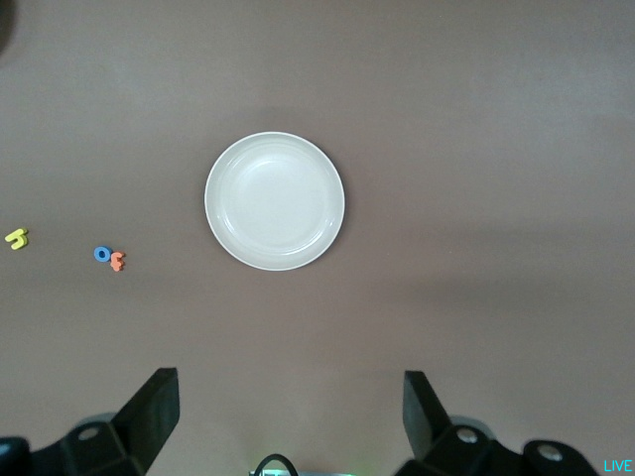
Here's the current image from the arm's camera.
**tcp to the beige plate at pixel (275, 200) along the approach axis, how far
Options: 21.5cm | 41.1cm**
41.1cm

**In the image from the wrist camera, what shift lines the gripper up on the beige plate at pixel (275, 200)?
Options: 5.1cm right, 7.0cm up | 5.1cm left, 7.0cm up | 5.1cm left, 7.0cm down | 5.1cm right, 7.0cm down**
5.1cm left, 7.0cm up

